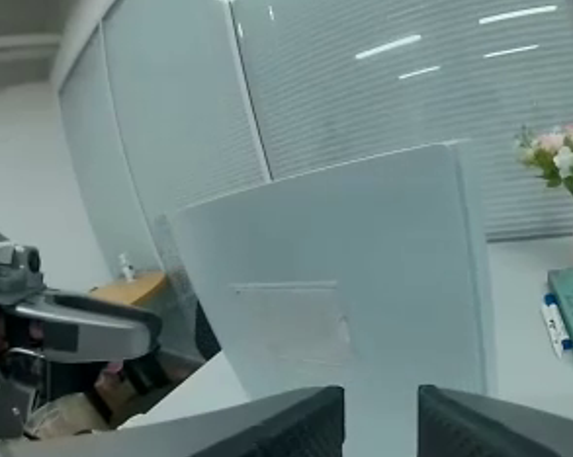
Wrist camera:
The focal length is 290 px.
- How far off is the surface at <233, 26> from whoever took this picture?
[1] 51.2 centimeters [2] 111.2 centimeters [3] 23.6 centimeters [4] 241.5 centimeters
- 2
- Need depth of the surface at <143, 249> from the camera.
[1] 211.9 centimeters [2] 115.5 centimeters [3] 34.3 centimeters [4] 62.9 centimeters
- 1
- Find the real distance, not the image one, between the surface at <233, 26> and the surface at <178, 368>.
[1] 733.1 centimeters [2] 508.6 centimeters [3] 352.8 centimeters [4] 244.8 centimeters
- 4
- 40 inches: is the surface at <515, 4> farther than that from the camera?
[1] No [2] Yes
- 1
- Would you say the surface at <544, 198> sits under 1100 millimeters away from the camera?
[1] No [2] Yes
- 2
